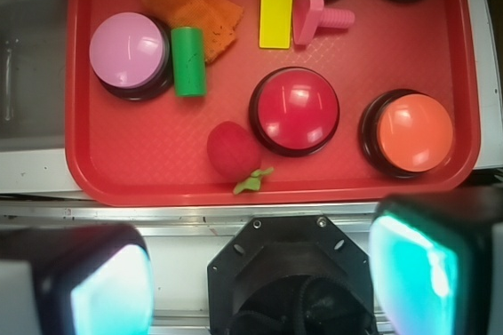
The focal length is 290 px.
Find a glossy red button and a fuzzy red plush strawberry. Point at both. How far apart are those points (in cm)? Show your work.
Glossy red button: pixel (295, 110), depth: about 25.8 cm
Fuzzy red plush strawberry: pixel (232, 151), depth: about 24.7 cm
Offset across the image: about 6.5 cm
Depth offset = 25.8 - 24.7 = 1.1 cm
Straight-line distance = sqrt(offset across the image^2 + depth offset^2) = sqrt(6.5^2 + 1.1^2) = 6.6 cm
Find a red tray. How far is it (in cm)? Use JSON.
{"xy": [83, 96], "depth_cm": 28.1}
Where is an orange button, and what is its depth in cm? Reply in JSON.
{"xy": [413, 131], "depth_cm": 26.2}
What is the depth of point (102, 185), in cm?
27.6
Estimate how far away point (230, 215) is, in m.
0.28
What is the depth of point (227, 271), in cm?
26.0
